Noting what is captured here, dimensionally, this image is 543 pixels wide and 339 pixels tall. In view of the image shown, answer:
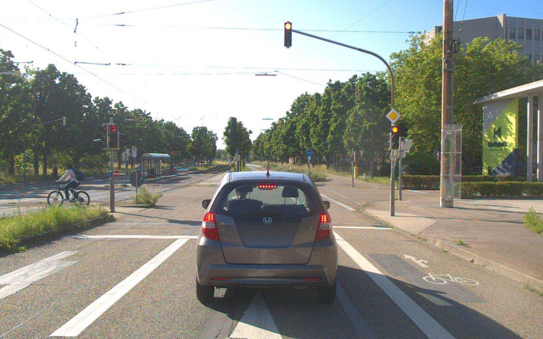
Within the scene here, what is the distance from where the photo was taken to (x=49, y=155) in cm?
7008

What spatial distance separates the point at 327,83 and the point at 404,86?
66.3 ft

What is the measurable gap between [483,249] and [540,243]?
1.99 metres

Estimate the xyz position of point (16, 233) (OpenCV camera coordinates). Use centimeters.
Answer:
(-514, 124, 1053)

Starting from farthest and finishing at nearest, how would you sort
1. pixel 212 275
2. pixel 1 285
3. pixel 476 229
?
pixel 476 229 > pixel 1 285 > pixel 212 275

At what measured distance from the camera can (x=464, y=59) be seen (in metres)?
53.3

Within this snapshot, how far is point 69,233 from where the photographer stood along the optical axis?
1267cm

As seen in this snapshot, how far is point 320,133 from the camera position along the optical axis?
76.8 metres

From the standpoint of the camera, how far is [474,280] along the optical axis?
763 centimetres

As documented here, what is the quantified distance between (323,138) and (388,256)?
2763 inches

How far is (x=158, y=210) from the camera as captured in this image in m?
20.4

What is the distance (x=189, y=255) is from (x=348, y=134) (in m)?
47.4

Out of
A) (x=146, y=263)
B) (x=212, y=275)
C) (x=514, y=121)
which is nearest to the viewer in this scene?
(x=212, y=275)

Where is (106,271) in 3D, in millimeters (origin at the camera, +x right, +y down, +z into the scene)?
(-2511, 1490, 7913)

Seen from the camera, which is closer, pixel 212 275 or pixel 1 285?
pixel 212 275

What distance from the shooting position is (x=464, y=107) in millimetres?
58996

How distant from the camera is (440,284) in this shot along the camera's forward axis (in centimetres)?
725

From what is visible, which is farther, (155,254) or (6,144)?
(6,144)

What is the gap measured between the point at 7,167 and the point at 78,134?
9.90 meters

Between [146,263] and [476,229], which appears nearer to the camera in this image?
[146,263]

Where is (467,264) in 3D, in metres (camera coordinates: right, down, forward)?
(3.48, 1.60, 9.09)

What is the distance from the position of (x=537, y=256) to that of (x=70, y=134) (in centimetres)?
6673

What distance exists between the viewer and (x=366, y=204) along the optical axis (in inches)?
982
